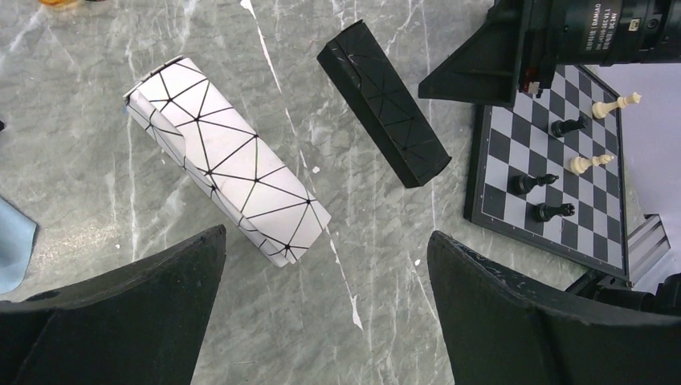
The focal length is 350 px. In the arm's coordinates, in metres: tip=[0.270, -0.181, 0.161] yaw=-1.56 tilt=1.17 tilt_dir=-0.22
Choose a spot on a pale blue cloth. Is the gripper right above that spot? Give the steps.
Pale blue cloth: at (18, 226)
Going straight down, the gripper lands at: (243, 252)
Error right in the picture ≈ -0.141 m
Error up in the picture ≈ 0.010 m
Picture right, in the arm's axes = (cos(yaw), sin(yaw)) = (cos(-1.56), sin(-1.56)) = (0.011, -1.000)
Picture up, in the arm's axes = (-sin(yaw), cos(yaw)) = (1.000, 0.011)
Move = error right · picture right + error up · picture up = -0.141 · (0.011, -1.000) + 0.010 · (1.000, 0.011) = (0.008, 0.141) m
New position = tip + move = (0.270, -0.181) + (0.008, 0.141) = (0.278, -0.040) m
Distance to move = √(0.008² + 0.141²) = 0.141 m
Lined up (within 0.02 m)? 0.141 ≥ 0.02, so no
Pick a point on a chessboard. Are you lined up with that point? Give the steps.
Chessboard: at (516, 148)
Going straight down, the gripper lands at: (243, 252)
Error right in the picture ≈ 0.317 m
Error up in the picture ≈ 0.137 m
Picture right, in the arm's axes = (cos(yaw), sin(yaw)) = (cos(-1.56), sin(-1.56)) = (0.011, -1.000)
Picture up, in the arm's axes = (-sin(yaw), cos(yaw)) = (1.000, 0.011)
Move = error right · picture right + error up · picture up = 0.317 · (0.011, -1.000) + 0.137 · (1.000, 0.011) = (0.140, -0.315) m
New position = tip + move = (0.270, -0.181) + (0.140, -0.315) = (0.410, -0.496) m
Distance to move = √(0.140² + (-0.315)²) = 0.345 m
Lined up (within 0.02 m)? 0.345 ≥ 0.02, so no
